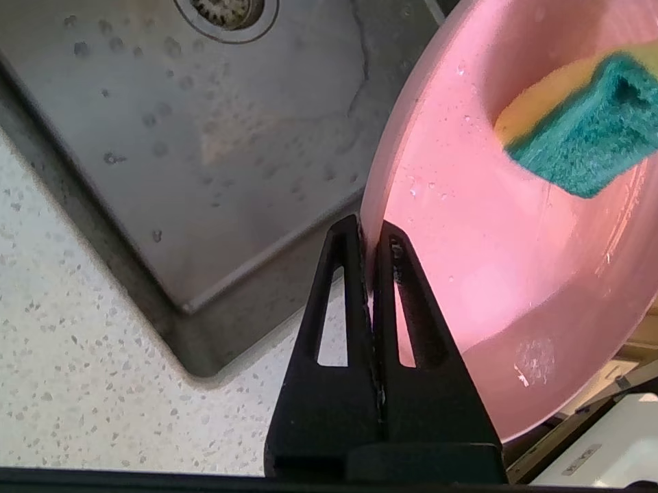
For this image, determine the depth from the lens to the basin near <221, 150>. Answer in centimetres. ~47 centimetres
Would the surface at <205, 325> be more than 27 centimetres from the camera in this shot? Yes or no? yes
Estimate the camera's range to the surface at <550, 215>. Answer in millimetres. ~214 millimetres
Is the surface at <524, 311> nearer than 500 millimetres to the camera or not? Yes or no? yes
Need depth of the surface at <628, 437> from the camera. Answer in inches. ~13 inches
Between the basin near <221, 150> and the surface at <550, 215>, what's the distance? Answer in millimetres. ~349 millimetres
